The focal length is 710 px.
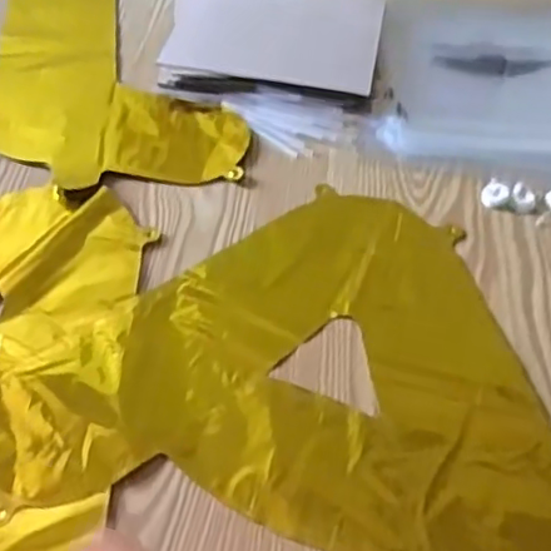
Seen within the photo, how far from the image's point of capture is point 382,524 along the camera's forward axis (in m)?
0.44

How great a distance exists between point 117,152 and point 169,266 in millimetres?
140

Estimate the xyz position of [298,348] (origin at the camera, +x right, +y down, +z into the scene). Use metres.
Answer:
(0.014, 0.050, 0.513)

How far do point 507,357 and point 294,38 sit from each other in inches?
15.07

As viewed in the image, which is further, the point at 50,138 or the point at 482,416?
the point at 50,138

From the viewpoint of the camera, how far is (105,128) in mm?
640

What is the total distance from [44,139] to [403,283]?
1.111 ft

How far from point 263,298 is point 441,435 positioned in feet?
0.49

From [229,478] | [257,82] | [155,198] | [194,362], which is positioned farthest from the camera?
[257,82]

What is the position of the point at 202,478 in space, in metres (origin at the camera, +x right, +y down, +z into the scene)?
(-0.046, 0.123, 0.446)

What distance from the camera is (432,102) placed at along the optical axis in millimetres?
692

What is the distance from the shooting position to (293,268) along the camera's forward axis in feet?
1.83

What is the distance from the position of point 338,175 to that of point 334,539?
1.004 feet

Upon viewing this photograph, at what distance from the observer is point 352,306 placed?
539 mm

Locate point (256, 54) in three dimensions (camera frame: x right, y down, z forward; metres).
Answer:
(-0.020, -0.224, 0.708)

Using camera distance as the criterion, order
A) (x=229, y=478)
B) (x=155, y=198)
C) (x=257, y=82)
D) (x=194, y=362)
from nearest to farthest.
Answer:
(x=229, y=478)
(x=194, y=362)
(x=155, y=198)
(x=257, y=82)

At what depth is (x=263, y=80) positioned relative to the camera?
69.5 centimetres

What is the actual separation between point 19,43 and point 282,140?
313mm

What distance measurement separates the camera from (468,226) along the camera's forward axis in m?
0.60

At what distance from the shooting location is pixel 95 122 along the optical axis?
64.4 centimetres

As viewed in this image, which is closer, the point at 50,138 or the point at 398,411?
the point at 398,411

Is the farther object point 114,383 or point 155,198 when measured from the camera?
point 155,198

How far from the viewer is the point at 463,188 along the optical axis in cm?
62.7
